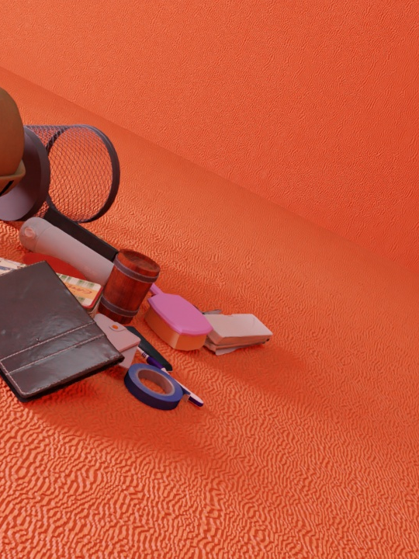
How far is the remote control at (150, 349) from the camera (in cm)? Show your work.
Edge pixels: (126, 326), (170, 371)
Actual size across the line of sight ≈ 10.5 cm
Apparent size = √((170 − 126)² + (371 − 326)²) = 63 px
Focal length ≈ 710 px
Distance = focal length × actual size ÷ apparent size = 710 × 10.5 ÷ 63 = 118.3 cm
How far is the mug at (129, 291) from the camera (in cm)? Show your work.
Edge pixels: (143, 254), (110, 318)
Actual size across the line of sight ≈ 12.8 cm
Apparent size = √((143 − 110)² + (318 − 254)²) = 72 px
Distance = focal length × actual size ÷ apparent size = 710 × 12.8 ÷ 72 = 126.2 cm
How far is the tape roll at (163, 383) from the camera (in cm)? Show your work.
Edge pixels: (126, 371), (179, 402)
Actual size across the line of sight ≈ 9.1 cm
Apparent size = √((179 − 126)² + (402 − 371)²) = 61 px
Distance = focal length × actual size ÷ apparent size = 710 × 9.1 ÷ 61 = 105.9 cm
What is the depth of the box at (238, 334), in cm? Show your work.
Edge pixels: (207, 334), (272, 334)
Actual size across the line of sight ≈ 12.4 cm
Apparent size = 272 − 207 = 65 px
Distance = focal length × actual size ÷ apparent size = 710 × 12.4 ÷ 65 = 135.4 cm
